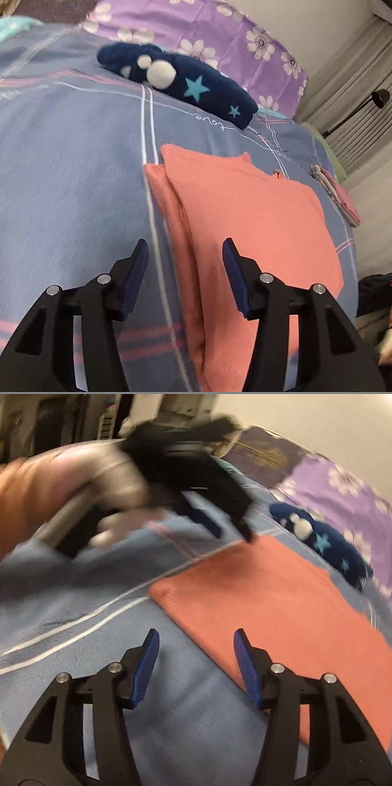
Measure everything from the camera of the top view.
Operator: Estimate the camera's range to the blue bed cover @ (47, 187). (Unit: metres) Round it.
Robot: 0.11
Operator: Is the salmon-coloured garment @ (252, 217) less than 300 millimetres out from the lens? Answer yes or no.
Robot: yes
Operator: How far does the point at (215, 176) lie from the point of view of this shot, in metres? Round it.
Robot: 0.21
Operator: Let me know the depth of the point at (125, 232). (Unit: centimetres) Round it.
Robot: 13
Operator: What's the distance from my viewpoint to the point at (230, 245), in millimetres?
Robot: 115
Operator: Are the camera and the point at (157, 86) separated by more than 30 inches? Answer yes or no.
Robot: no
